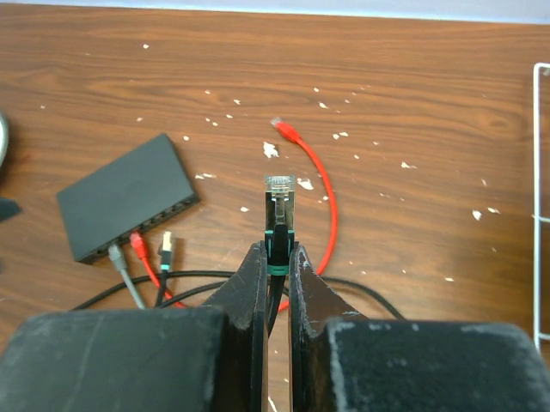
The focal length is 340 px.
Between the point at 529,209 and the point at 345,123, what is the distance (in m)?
0.220

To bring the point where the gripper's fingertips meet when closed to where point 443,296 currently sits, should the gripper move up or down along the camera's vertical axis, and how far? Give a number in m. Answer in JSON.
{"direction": "down", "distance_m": 0.067}

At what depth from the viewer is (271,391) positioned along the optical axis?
1.078 ft

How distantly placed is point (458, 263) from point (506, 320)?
0.214ft

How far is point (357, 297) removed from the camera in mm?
345

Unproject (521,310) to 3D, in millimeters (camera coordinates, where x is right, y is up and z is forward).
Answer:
(227, -94, 317)

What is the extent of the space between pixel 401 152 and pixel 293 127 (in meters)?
0.135

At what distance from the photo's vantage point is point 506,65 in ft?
1.335

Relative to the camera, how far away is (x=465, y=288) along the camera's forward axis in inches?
13.05

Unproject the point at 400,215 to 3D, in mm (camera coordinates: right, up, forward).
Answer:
(128, -5, 366)

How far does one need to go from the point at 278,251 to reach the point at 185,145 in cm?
35.0

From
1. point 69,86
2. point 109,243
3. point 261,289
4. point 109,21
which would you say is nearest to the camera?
point 261,289

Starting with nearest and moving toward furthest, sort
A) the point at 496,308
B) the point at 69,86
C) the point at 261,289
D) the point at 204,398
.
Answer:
the point at 204,398, the point at 261,289, the point at 496,308, the point at 69,86

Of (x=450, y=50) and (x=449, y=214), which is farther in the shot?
(x=450, y=50)

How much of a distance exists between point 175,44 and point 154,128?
15.0 centimetres

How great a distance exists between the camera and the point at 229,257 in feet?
1.252

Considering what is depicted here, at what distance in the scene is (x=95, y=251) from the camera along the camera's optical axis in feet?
1.266

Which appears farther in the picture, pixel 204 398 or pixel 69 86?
pixel 69 86

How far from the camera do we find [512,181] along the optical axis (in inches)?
14.13

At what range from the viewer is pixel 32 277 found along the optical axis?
0.414m

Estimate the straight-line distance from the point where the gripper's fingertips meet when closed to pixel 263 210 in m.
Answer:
0.246

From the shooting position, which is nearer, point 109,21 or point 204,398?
point 204,398

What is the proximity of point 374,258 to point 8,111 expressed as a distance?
587 millimetres

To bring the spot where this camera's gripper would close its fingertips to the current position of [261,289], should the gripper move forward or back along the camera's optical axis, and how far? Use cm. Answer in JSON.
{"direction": "back", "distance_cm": 5.3}

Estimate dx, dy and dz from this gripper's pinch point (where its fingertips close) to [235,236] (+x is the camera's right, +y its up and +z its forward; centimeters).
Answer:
(-5.2, -1.1, 24.0)

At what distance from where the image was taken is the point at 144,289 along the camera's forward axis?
0.385 metres

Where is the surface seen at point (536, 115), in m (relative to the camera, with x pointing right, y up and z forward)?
(0.287, 0.108, 0.376)
